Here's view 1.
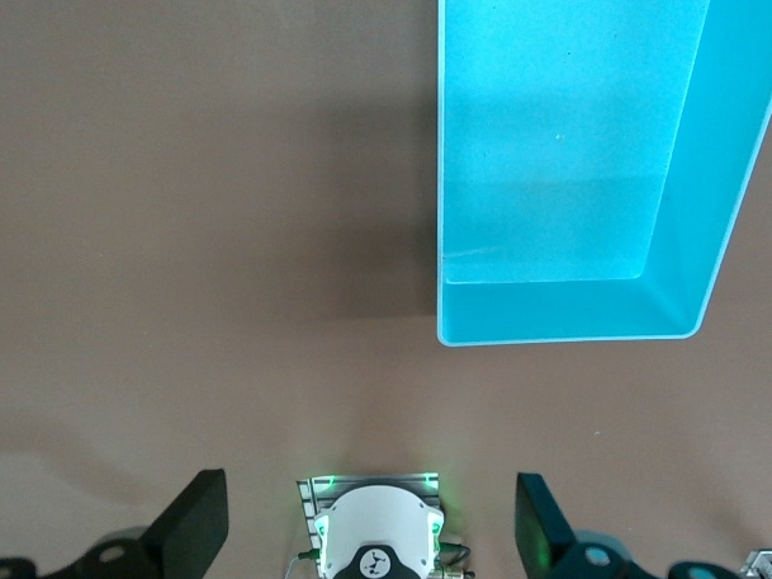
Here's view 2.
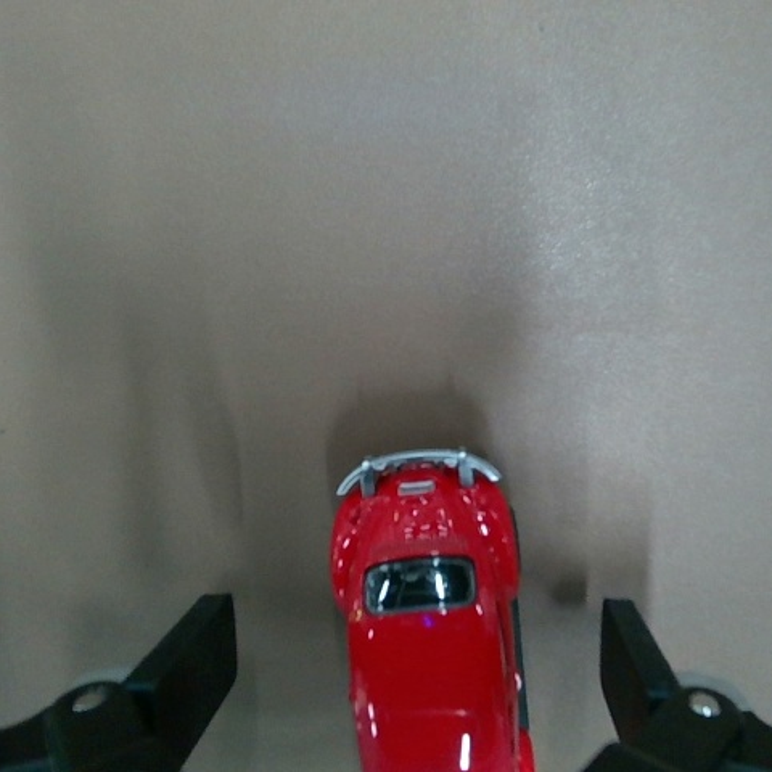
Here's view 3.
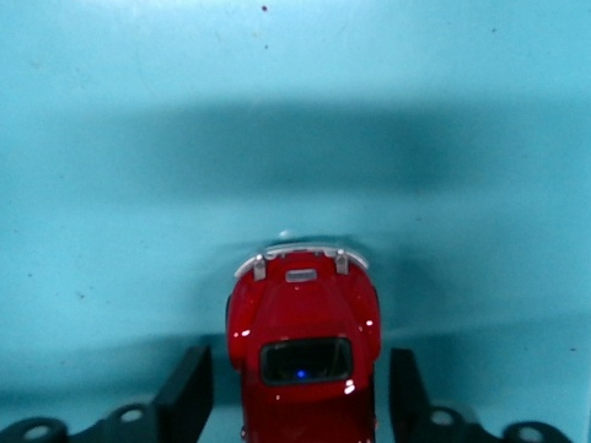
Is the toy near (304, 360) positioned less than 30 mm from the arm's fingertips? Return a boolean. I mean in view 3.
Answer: False
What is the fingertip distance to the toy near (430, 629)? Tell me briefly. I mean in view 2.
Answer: Distance is 37 mm.
